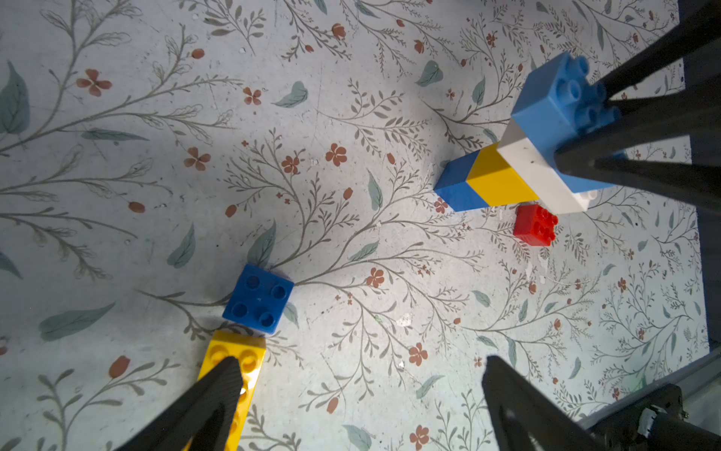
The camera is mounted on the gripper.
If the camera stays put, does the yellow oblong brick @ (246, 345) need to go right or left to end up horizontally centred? right
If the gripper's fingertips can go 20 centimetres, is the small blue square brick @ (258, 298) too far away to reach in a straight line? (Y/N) N
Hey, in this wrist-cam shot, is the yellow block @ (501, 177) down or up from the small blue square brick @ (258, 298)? up
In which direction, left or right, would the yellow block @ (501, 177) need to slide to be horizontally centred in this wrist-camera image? left
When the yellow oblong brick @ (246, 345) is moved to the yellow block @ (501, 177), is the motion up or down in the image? up
